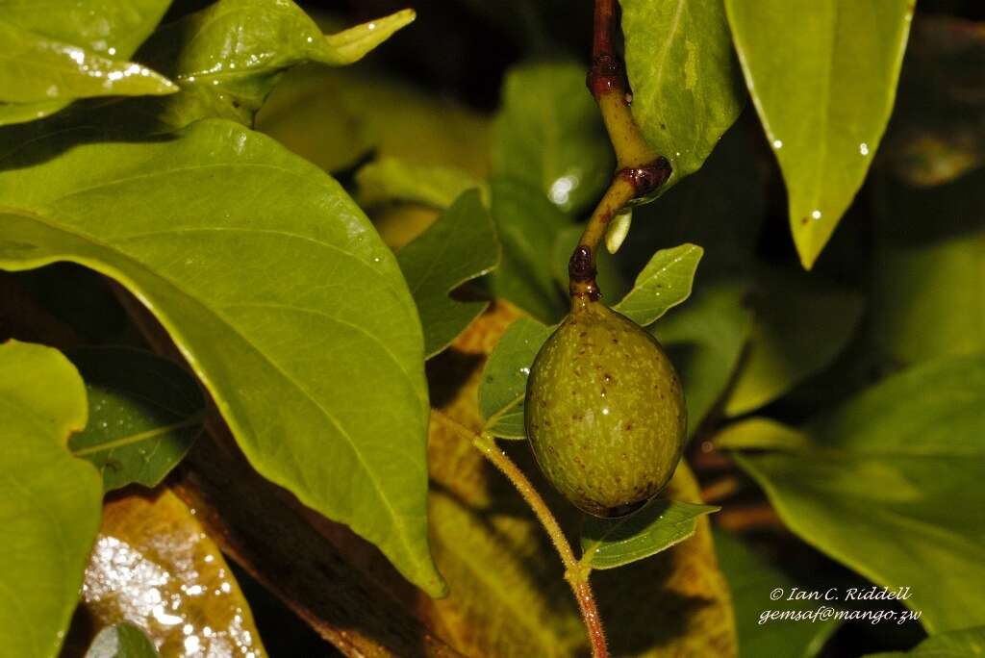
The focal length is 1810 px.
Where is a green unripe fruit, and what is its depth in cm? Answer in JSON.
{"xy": [605, 411], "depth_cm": 28.9}
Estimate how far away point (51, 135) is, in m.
0.308
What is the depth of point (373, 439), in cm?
28.4
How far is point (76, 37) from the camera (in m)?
0.289
